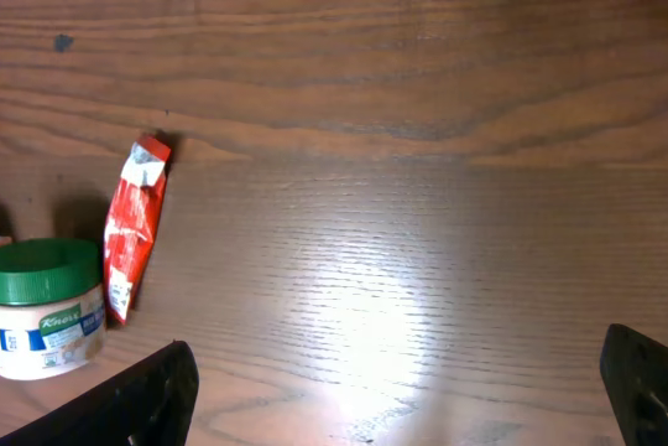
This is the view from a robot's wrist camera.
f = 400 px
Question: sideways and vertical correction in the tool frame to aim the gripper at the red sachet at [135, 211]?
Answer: The sideways and vertical offset from the gripper's axis to the red sachet at [135, 211] is 17.8 cm left and 3.8 cm down.

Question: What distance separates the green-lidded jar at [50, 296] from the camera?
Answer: It's roughly 26.4 cm from the lens.

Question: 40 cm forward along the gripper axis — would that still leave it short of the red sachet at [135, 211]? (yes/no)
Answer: no

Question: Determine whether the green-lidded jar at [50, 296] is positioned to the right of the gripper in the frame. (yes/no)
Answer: no

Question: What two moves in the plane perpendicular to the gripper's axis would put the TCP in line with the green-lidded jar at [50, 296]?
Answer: It's 22.6 cm left and 8.4 cm down in the gripper's frame.

